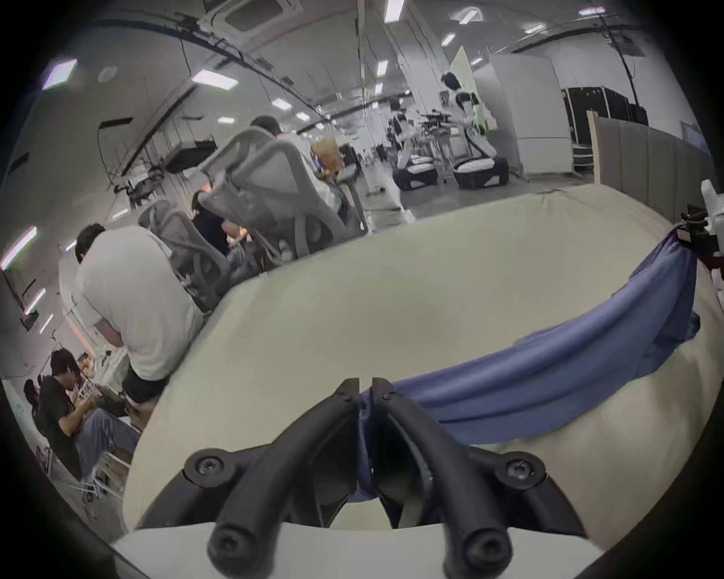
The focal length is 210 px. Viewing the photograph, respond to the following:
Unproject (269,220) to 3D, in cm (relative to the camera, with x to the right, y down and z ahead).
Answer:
(-39.0, -29.0, 81.5)

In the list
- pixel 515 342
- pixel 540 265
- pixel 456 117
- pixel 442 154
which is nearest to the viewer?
pixel 515 342

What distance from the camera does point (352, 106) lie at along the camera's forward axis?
522.9 cm

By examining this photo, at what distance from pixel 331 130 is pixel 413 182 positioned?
479.3 cm

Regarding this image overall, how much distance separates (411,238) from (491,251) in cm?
26.1

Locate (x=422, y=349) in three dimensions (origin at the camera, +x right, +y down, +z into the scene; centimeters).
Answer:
(9.5, 9.6, 32.8)

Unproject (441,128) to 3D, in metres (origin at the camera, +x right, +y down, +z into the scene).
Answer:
(1.176, -2.412, 2.468)

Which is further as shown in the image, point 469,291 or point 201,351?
point 201,351

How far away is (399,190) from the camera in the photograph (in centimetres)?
329.5

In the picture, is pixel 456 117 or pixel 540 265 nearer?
pixel 540 265

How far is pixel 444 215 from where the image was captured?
0.718 m

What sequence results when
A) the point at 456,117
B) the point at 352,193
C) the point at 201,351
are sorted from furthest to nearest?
the point at 456,117, the point at 352,193, the point at 201,351

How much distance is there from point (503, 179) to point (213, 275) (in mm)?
3090

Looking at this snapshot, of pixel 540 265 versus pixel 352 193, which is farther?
pixel 352 193

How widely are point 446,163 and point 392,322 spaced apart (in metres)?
3.548

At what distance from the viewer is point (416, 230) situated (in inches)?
27.42

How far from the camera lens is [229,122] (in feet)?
15.591

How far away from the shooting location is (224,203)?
2.281 feet

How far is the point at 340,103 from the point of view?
17.023 feet

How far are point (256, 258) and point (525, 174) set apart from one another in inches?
125.53

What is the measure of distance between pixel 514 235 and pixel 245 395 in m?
0.758

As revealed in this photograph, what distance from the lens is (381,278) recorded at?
21.06 inches

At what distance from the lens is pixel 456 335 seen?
0.324m
